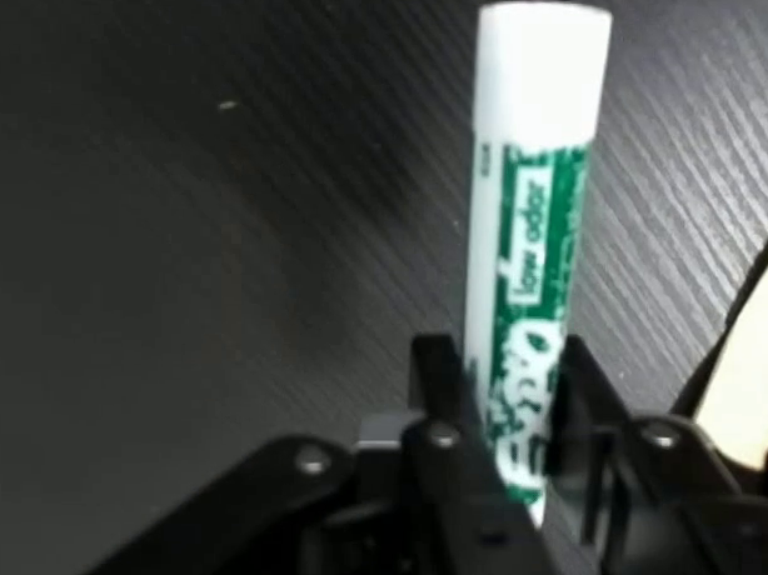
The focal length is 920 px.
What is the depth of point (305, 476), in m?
0.115
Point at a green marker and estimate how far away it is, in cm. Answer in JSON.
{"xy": [540, 39], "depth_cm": 12.9}
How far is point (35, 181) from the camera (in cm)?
20.5
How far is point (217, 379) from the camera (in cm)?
22.7
